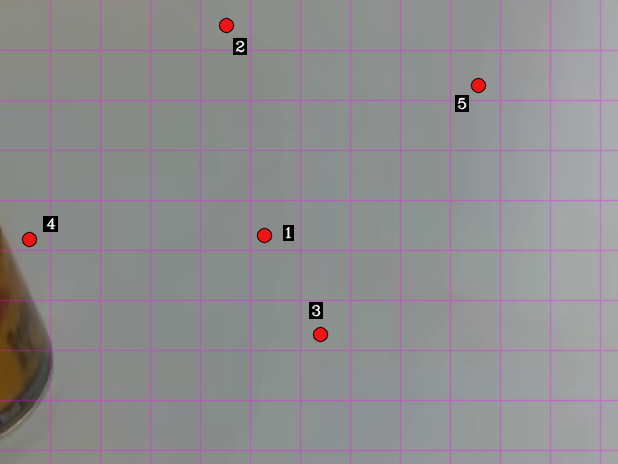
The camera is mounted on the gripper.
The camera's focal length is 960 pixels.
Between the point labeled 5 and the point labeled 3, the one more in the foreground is the point labeled 3.
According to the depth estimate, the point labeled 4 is 46.8 cm from the camera.
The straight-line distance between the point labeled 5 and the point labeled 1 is 15.2 cm.
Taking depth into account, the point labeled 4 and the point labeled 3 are 15.2 cm apart.
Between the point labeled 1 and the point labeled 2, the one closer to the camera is the point labeled 1.
